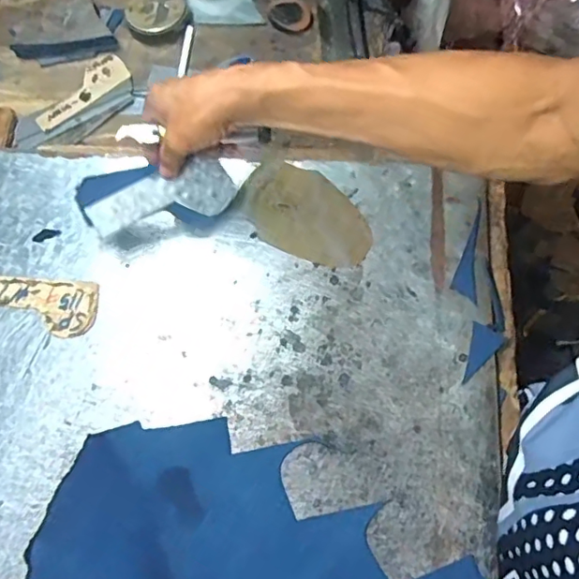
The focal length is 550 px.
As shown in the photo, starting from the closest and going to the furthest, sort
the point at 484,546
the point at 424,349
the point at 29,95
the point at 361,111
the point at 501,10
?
the point at 361,111
the point at 484,546
the point at 424,349
the point at 29,95
the point at 501,10

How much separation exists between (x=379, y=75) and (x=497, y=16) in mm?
1785

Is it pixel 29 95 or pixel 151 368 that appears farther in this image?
pixel 29 95

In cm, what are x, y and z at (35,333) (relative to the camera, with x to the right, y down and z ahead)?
(-24.4, 4.2, 52.4)

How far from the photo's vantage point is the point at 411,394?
19.25 inches

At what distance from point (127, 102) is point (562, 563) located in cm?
61.3

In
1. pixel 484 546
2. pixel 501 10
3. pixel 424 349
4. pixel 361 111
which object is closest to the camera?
pixel 361 111

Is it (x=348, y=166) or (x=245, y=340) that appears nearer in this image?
(x=245, y=340)

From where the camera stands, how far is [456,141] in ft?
1.25

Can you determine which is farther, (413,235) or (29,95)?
(29,95)

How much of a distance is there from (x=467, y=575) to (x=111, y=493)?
29.7 cm

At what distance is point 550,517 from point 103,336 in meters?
0.40

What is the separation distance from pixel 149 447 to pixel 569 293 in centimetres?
135.1

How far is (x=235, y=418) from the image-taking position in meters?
0.49

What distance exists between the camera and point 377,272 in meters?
0.53

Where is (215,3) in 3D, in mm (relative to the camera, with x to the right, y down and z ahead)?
(-96, -367, 703)

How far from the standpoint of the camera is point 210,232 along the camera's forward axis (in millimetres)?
555

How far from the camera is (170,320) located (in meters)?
0.53

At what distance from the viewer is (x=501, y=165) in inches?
14.83

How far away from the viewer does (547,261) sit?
153.3cm

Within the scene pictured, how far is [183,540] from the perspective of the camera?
45.3 centimetres

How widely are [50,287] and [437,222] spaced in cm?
38.7

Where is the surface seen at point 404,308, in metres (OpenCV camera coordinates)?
(0.108, 0.018, 0.515)
